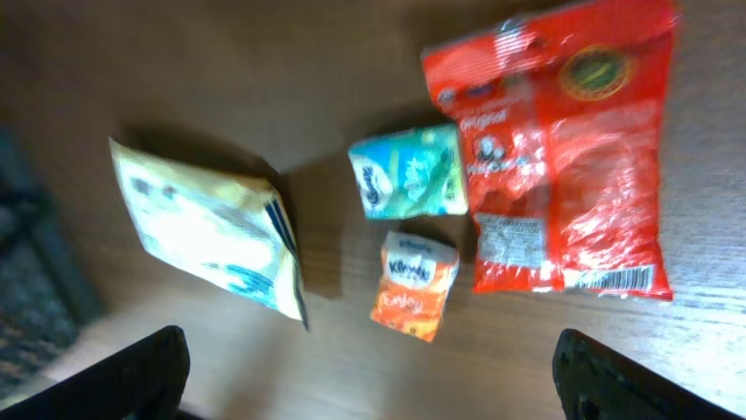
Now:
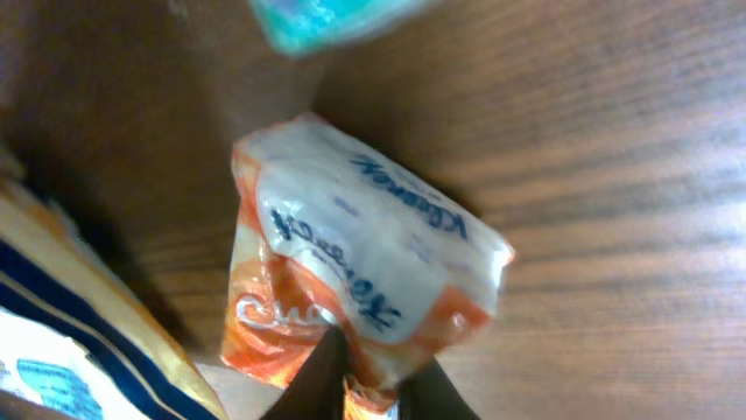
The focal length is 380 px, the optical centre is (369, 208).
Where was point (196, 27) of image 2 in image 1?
[338, 188]
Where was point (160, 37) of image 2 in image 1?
[325, 185]
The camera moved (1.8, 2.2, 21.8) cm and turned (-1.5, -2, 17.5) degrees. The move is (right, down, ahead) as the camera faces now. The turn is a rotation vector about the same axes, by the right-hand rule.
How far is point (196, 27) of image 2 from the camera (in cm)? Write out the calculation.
Match in image 1: (338, 188)
Lens distortion: small
Corrected for the turn = (338, 188) rotated by (1.5, 2, -17.5) degrees = (345, 186)
Parallax in y = 186 - 27 = 159 px
Pixels from centre = 186 - 208 = -22 px
Depth = (focal length · move down - pixels from centre · move ahead) / parallax = (380 · 2.2 - (-22) · 21.8) / 159 = (836 - (-479.6)) / 159 = 1315.6 / 159 = 8.3 cm
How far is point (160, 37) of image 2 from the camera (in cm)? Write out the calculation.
Match in image 1: (325, 185)
Lens distortion: small
Corrected for the turn = (325, 185) rotated by (1.5, 2, -17.5) degrees = (332, 188)
Parallax in x = 332 - 160 = 172 px
Pixels from centre = 332 - 369 = -37 px
Depth = (focal length · move right - pixels from centre · move ahead) / parallax = (380 · 1.8 - (-37) · 21.8) / 172 = (684 - (-806.6)) / 172 = 1490.6 / 172 = 8.7 cm
